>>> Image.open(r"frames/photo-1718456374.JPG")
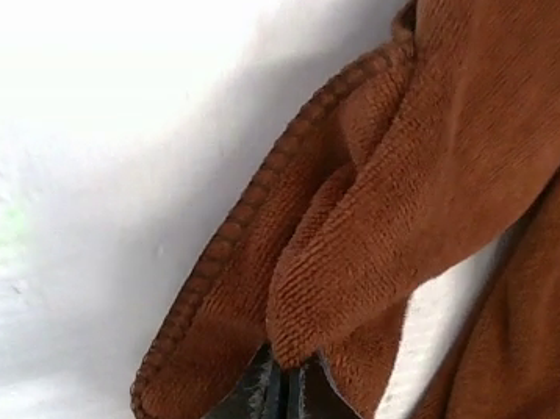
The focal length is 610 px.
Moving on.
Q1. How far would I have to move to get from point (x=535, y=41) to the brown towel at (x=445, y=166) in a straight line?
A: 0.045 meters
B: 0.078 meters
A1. A

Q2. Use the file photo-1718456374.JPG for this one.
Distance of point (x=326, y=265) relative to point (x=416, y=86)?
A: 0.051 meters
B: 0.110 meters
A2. A

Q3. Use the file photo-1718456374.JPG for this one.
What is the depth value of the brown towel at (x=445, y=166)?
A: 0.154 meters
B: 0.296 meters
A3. A

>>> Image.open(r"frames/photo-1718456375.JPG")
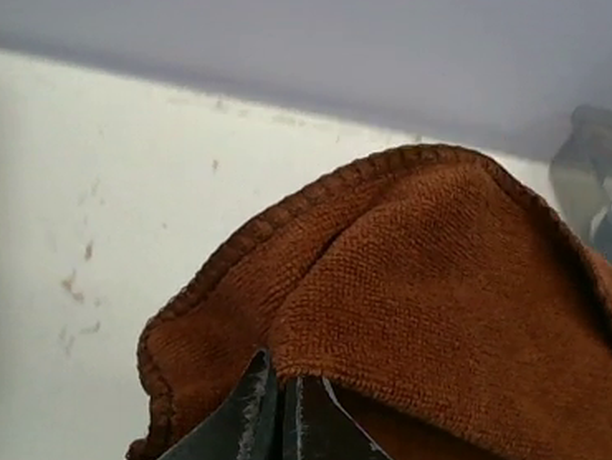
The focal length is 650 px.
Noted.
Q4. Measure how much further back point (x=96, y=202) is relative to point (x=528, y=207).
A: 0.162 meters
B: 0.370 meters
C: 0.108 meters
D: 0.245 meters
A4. B

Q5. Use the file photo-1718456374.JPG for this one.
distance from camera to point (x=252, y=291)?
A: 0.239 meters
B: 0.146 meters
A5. B

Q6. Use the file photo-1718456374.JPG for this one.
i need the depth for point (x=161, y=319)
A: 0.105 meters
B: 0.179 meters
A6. B

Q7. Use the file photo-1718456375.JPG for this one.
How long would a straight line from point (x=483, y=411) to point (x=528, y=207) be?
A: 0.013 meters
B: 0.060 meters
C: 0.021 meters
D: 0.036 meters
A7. B

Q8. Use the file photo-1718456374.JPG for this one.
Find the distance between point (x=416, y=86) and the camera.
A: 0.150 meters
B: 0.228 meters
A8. A

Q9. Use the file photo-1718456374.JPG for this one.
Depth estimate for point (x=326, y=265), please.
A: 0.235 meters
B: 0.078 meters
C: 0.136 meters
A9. C

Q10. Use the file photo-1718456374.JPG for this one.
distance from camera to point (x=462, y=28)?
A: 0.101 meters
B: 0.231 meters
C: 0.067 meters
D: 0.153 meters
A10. D

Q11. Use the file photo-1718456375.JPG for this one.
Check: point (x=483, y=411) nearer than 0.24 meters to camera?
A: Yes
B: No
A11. A

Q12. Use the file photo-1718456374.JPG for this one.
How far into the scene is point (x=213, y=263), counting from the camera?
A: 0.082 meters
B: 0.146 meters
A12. B

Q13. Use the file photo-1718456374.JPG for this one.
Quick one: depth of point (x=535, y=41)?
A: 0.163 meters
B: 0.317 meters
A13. A

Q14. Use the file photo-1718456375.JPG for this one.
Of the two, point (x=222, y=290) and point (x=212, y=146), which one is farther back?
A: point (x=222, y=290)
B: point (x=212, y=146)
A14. B

